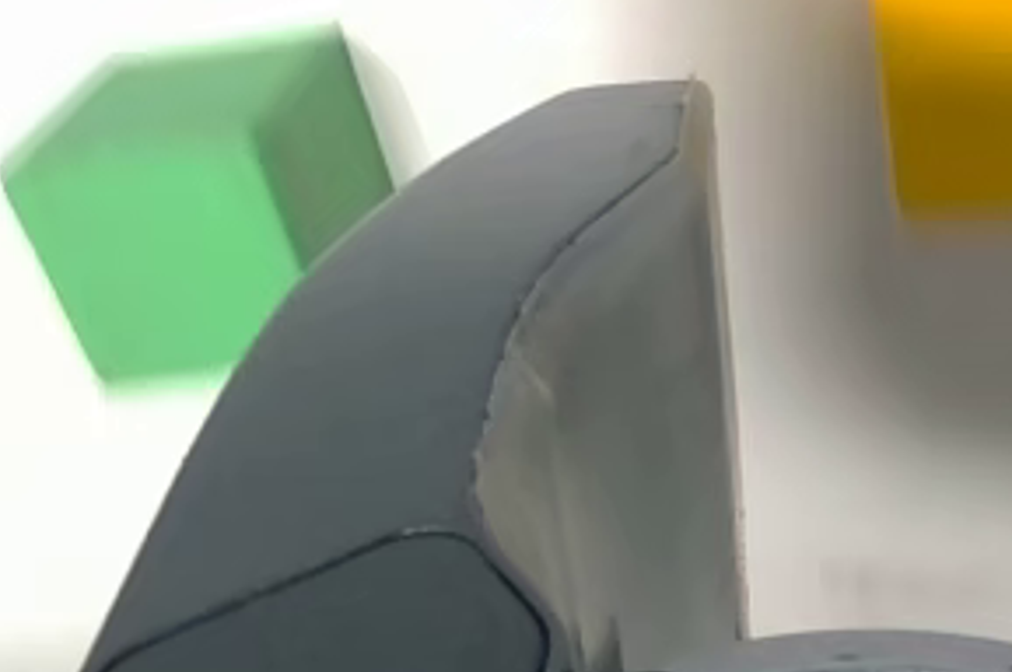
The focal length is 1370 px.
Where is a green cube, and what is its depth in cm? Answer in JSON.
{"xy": [197, 176], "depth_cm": 18.7}
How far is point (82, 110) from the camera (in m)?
0.205
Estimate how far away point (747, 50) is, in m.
0.214
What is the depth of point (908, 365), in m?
0.244
